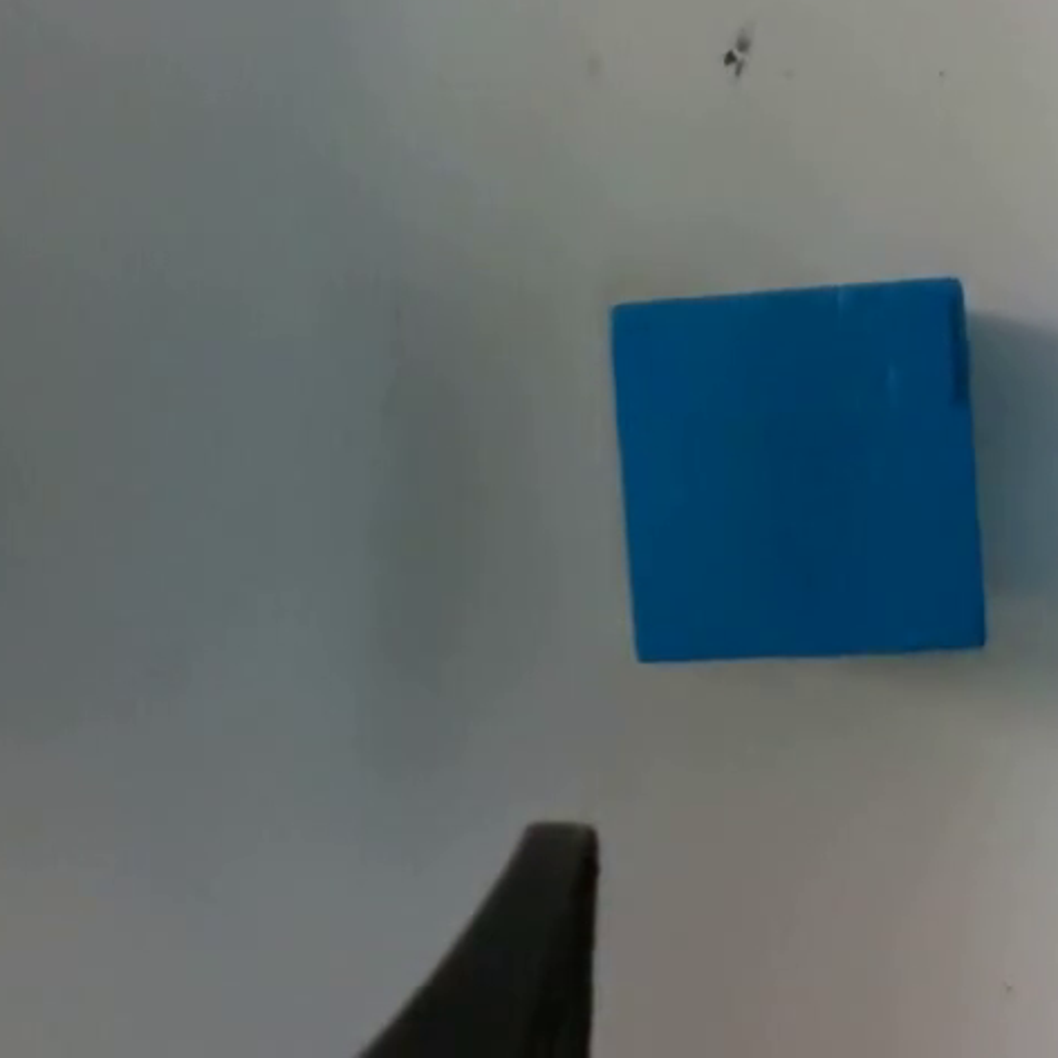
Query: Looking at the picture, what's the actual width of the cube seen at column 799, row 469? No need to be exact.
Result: 5 cm
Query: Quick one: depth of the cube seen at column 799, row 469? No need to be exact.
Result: 19 cm
